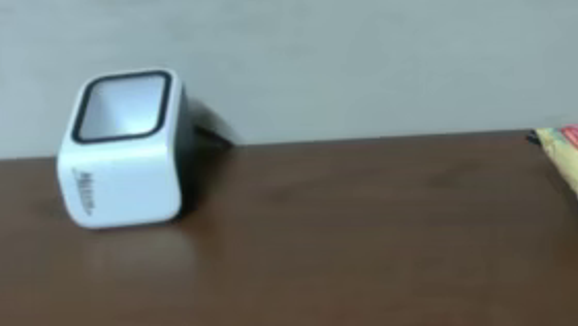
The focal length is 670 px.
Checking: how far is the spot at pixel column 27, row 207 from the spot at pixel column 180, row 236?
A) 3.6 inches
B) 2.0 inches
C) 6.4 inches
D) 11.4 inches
C
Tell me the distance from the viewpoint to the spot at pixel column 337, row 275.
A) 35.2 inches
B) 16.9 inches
B
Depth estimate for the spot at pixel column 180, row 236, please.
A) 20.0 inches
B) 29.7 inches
A
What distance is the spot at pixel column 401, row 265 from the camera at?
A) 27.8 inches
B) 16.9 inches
B
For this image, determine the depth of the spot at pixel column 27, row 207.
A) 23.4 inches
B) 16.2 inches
A
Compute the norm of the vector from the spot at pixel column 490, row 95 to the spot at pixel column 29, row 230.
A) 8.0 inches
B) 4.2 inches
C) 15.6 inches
C
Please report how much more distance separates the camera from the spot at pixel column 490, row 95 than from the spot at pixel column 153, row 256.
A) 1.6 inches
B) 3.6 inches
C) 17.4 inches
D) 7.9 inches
B
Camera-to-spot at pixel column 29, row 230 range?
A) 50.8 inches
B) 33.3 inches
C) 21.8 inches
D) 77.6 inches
C
